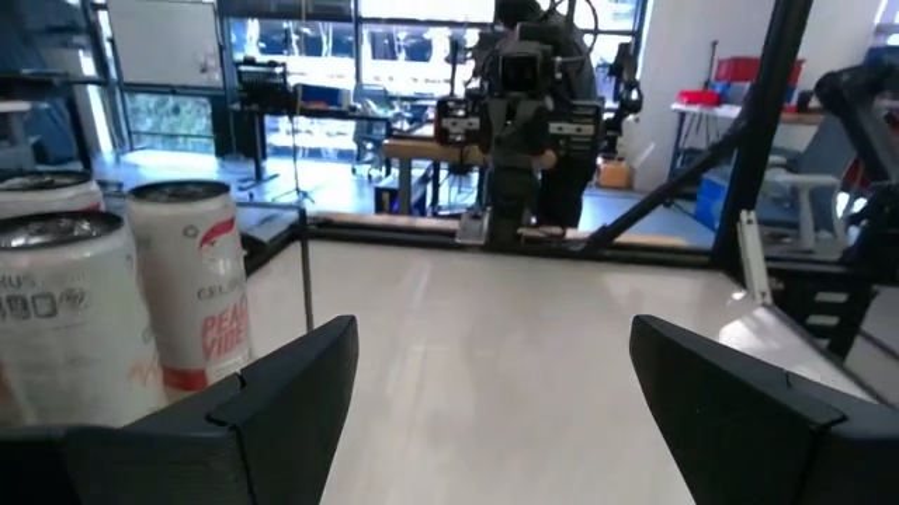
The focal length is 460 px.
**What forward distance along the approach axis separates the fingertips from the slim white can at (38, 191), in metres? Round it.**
0.12

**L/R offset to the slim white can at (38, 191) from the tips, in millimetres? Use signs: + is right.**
-211

